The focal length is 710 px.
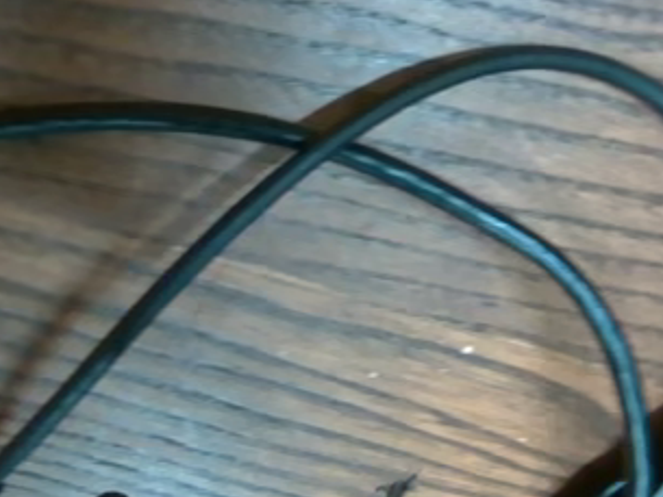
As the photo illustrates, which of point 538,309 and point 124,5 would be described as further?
point 538,309

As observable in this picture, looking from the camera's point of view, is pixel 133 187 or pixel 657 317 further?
pixel 657 317

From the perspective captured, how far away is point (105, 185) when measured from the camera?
119 mm

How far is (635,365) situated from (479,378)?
0.031 metres

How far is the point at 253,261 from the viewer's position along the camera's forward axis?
0.420ft

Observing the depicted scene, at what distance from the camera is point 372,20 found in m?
0.120

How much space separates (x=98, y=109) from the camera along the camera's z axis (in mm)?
114

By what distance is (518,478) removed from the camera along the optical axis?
154 millimetres

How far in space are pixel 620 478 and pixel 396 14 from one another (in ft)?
0.358

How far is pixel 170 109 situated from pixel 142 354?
1.80 inches

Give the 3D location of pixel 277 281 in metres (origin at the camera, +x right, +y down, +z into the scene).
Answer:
(-0.010, 0.006, 0.130)

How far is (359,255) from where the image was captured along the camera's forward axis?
13.2cm

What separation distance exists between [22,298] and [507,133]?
9.1cm

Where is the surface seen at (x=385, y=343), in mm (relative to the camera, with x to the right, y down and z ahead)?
(10, 19, 138)

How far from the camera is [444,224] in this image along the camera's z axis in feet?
0.436

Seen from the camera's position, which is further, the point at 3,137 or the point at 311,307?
the point at 311,307

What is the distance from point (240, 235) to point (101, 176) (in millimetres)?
26

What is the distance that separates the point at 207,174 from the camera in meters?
0.122

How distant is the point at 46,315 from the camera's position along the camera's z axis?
0.405 ft

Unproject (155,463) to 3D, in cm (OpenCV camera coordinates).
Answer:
(-3.5, 4.3, 13.7)

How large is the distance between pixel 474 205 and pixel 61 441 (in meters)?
0.090
